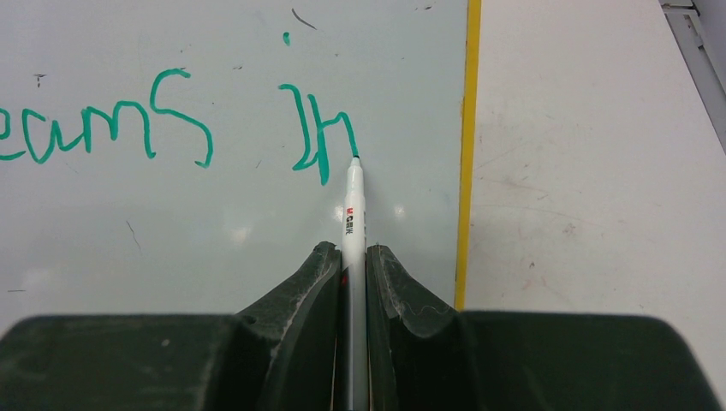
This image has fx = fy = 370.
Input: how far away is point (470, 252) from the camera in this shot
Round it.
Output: approximately 0.35 metres
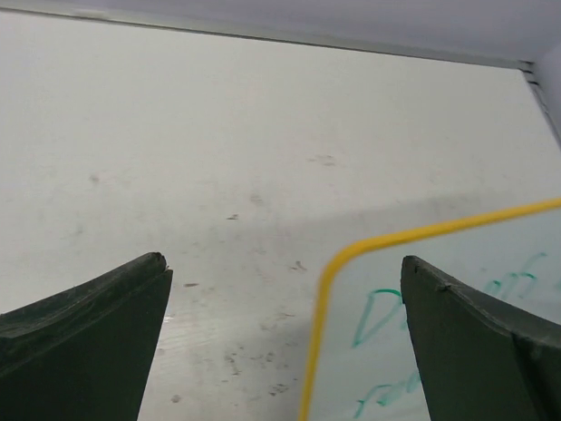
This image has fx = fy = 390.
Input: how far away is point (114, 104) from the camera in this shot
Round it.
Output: approximately 0.47 metres
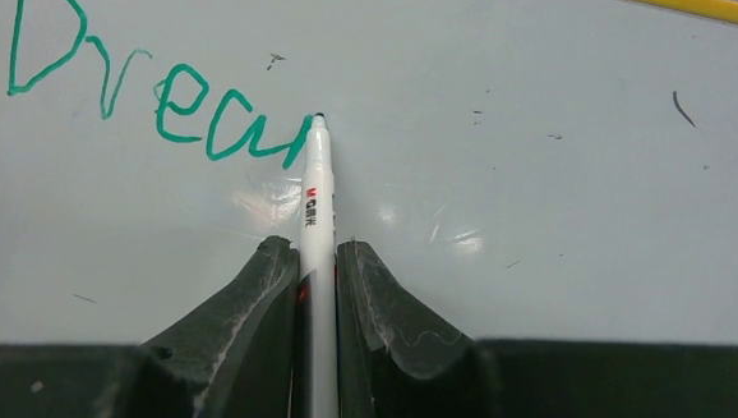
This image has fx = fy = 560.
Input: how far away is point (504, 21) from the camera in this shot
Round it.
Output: approximately 0.18 metres
